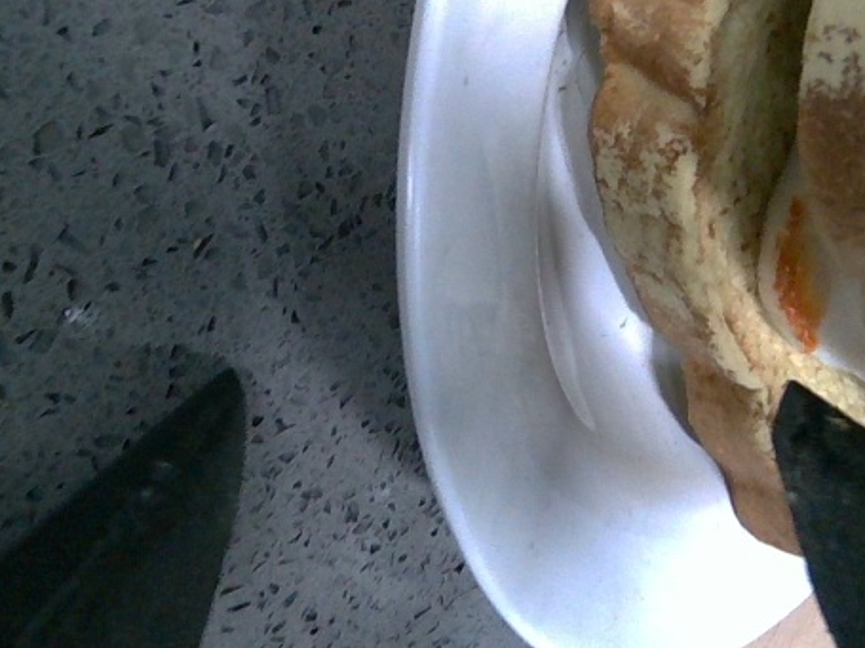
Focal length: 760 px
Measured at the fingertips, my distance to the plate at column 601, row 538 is 0.03 m.
